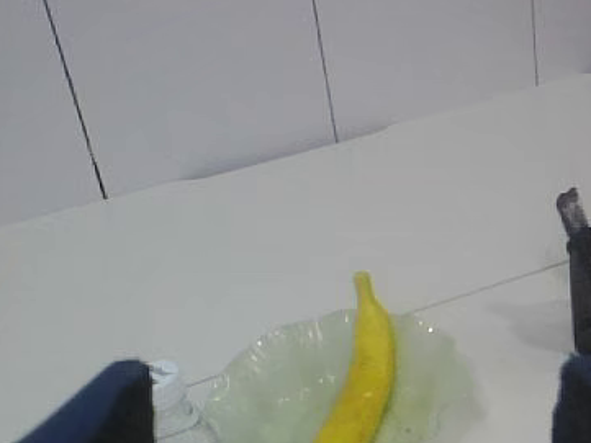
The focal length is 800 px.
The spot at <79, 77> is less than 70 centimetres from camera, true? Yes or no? No
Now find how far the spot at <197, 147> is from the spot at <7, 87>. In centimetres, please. Close to 30 centimetres.
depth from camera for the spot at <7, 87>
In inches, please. Estimated at 48 inches.
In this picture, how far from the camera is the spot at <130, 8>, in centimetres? Maybe 121 centimetres.
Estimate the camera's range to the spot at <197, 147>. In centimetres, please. 133 centimetres from the camera.
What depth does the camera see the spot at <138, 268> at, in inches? Roughly 42 inches.
